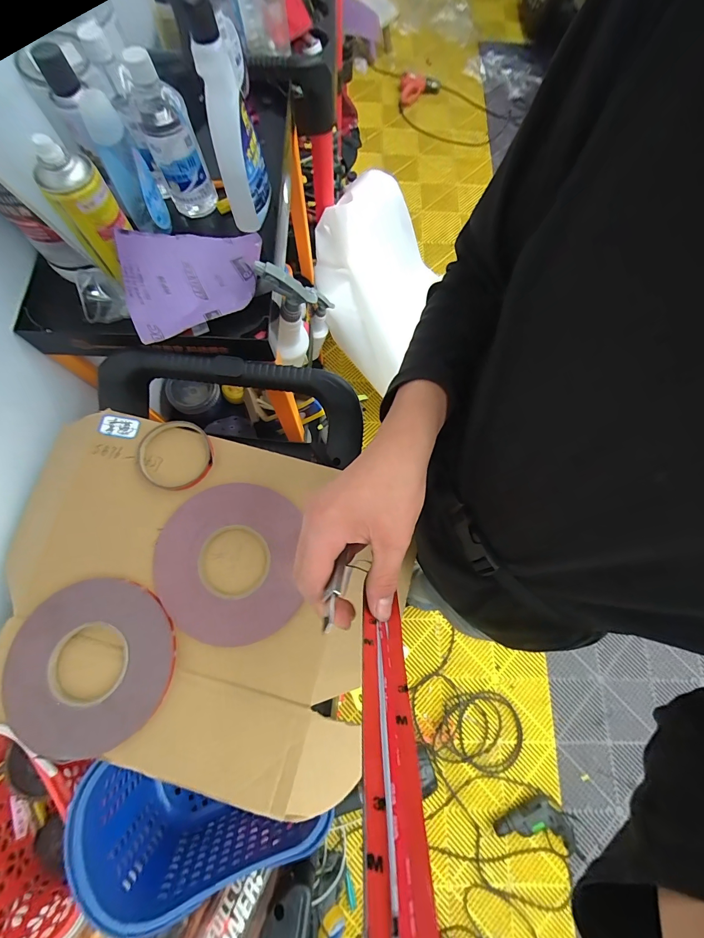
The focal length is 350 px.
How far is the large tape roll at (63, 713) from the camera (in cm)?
37.5
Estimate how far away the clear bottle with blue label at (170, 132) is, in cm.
47.7
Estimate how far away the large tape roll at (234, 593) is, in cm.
41.1
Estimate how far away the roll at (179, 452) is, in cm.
44.7
